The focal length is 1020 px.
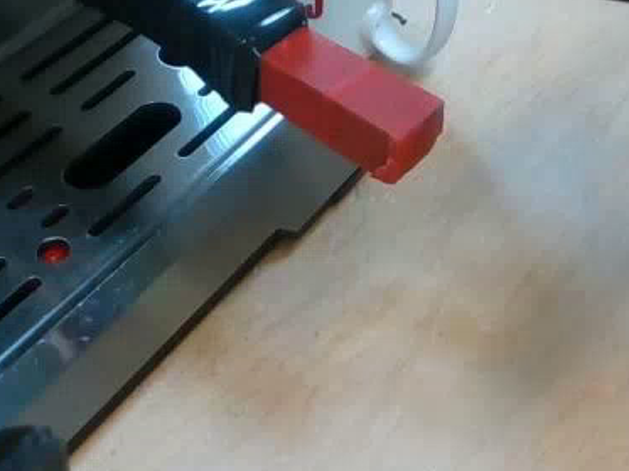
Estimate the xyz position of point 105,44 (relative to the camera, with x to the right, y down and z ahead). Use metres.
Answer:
(-0.087, -0.079, 0.432)

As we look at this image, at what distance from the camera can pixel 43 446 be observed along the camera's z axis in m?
0.11

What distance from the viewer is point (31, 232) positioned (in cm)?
35.8

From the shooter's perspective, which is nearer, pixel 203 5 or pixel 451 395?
pixel 203 5

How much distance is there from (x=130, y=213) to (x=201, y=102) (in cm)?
6.5

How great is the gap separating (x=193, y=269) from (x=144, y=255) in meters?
0.02

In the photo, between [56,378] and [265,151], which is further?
[265,151]

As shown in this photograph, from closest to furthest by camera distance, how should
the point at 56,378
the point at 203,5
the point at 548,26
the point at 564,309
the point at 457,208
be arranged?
the point at 203,5
the point at 56,378
the point at 564,309
the point at 457,208
the point at 548,26

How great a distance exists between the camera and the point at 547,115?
0.50 m

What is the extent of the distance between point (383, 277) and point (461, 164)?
0.265 ft

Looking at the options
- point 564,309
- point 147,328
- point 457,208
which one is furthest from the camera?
point 457,208

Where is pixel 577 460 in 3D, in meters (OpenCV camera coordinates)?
(0.095, 0.081, 0.365)

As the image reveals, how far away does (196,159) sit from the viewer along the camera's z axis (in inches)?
15.16

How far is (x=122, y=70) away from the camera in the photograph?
16.56 inches

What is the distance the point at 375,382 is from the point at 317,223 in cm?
8.6

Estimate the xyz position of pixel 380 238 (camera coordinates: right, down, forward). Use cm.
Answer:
(2.8, 0.1, 43.8)

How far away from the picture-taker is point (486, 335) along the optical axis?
403 millimetres

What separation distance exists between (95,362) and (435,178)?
7.61 inches

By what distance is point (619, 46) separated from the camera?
538 mm

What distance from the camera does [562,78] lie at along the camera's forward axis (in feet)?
1.70

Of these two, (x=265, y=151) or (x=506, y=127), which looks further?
(x=506, y=127)

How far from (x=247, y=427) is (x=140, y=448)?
38 mm

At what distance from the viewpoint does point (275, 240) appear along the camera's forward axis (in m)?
0.44
